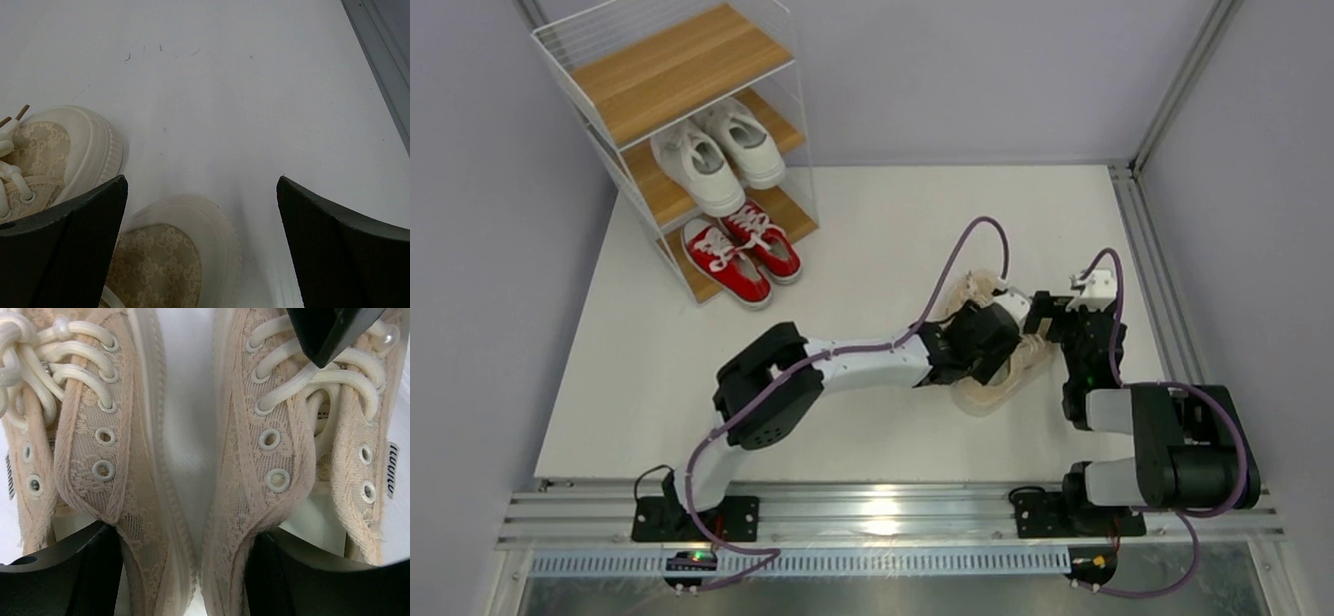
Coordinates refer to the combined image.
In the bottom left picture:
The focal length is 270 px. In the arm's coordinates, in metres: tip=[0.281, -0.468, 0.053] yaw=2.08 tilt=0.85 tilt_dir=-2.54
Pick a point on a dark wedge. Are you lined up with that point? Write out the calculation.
Dark wedge: at (333, 328)
Spot straight below the gripper: (181, 510)
Offset right in the image: about 0.050 m
Offset up in the image: about 0.060 m
Image right, in the arm's axes = (cos(yaw), sin(yaw)) = (cos(2.08), sin(2.08)) = (-0.487, 0.873)
Image up, in the arm's axes = (-sin(yaw), cos(yaw)) = (-0.873, -0.487)
Move = offset right * image right + offset up * image up = 0.050 * (-0.487, 0.873) + 0.060 * (-0.873, -0.487) = (-0.077, 0.014) m
Goal = tip + move = (0.281, -0.468) + (-0.077, 0.014) = (0.204, -0.454) m
Length of the move = sqrt((-0.077)^2 + 0.014^2) = 0.078 m
Lined up (within 0.02 m)? 0.078 >= 0.02, so no
